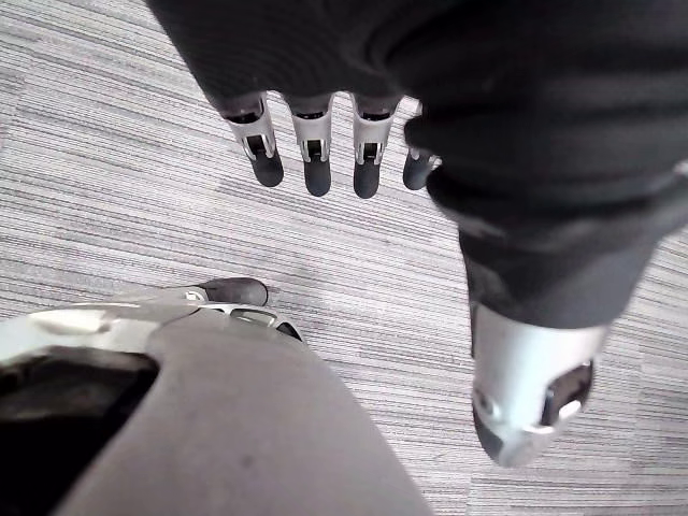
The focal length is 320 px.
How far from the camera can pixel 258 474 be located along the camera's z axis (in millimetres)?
76

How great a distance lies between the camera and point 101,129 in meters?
0.51

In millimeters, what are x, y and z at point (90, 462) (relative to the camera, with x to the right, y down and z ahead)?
(-60, 44, 73)

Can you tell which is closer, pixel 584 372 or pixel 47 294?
pixel 584 372

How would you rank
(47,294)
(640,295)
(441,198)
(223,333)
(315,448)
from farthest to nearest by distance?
(640,295) > (47,294) > (223,333) > (315,448) > (441,198)

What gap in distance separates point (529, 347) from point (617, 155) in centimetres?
4.2

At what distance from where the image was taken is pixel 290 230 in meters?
0.58

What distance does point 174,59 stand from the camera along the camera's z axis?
533mm

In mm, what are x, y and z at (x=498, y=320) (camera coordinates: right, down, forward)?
(32, 12, 73)

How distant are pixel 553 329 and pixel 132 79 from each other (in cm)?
67.6

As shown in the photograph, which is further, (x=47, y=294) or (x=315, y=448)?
(x=47, y=294)

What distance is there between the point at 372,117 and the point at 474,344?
0.330ft

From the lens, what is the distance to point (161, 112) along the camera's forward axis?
528 millimetres

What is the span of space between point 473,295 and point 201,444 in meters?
0.07

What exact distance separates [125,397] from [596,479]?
1019 millimetres

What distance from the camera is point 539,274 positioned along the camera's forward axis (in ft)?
0.20

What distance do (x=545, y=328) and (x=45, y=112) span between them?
27.61 inches

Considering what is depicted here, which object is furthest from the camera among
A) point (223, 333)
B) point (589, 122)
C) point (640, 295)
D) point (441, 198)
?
point (640, 295)

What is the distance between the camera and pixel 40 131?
483 millimetres

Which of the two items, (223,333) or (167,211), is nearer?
(223,333)

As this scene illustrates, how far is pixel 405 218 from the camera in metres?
0.64

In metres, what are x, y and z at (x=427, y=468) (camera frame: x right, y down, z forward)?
(0.141, 0.393, 0.643)

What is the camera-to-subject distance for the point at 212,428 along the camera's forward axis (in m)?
0.09
